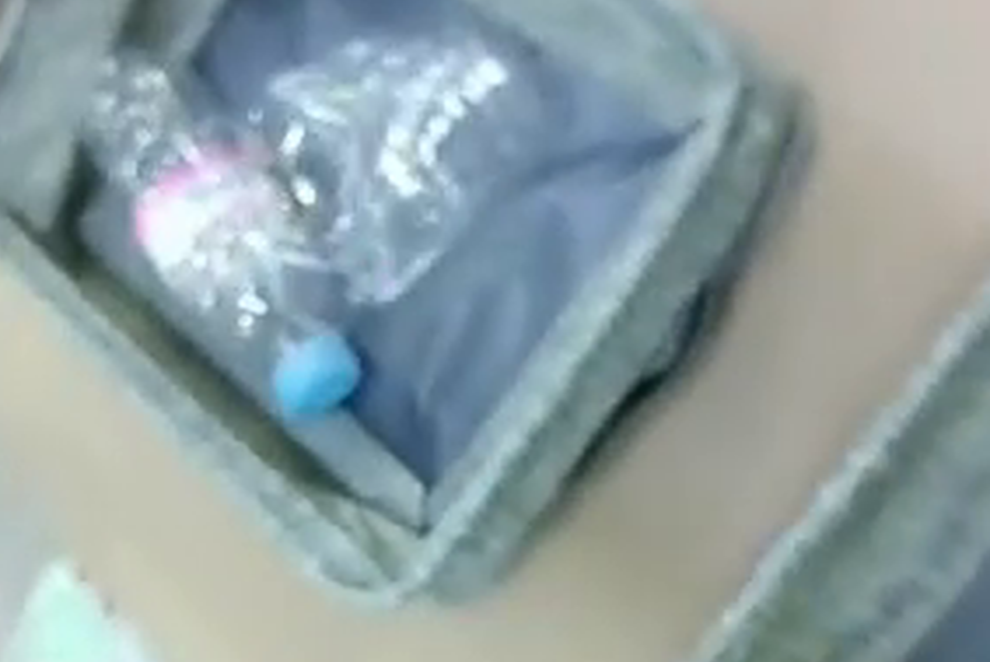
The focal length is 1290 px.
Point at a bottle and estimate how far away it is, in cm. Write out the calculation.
Location: (225, 232)
Opposite edges: (169, 281), (284, 178)
Span in the image = √((284 - 169)² + (281 - 178)²) = 154 px
Actual span ≈ 5.9 cm
Distance from the camera = focal length · actual span / span in the image = 1290 · 5.9 / 154 = 49.4 cm
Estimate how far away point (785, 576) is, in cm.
34.0
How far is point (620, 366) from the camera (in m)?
0.403
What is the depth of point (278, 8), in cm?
51.3
